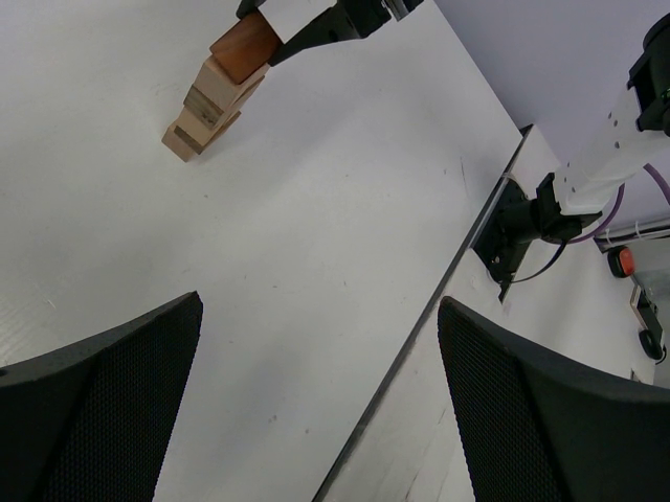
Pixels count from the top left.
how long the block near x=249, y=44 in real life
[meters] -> Roughly 0.043m
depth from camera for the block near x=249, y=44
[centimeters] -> Roughly 27.3cm
